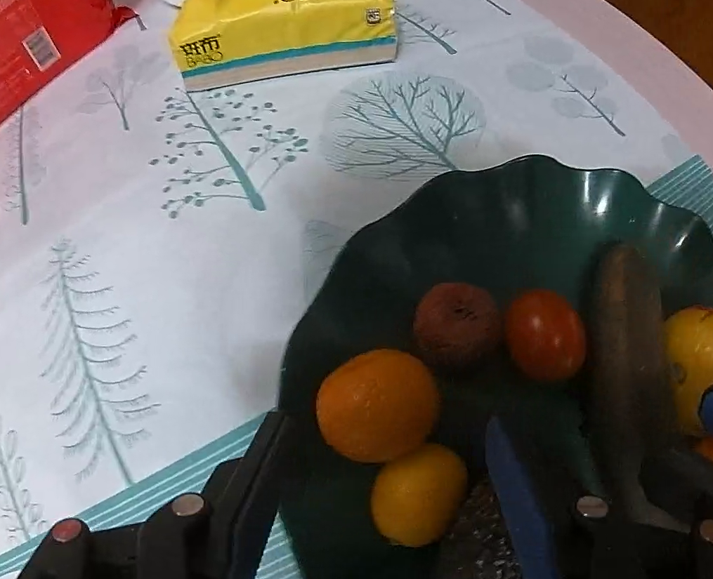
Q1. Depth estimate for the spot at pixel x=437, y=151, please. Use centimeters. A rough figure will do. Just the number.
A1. 22

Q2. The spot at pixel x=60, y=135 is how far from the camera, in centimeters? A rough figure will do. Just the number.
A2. 25

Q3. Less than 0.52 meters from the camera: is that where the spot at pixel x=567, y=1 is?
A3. yes

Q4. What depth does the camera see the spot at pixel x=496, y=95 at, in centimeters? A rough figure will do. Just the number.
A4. 24

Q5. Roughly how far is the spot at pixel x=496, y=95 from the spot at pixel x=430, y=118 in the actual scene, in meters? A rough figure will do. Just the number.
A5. 0.05

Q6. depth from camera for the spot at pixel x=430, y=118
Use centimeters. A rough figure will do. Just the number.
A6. 23

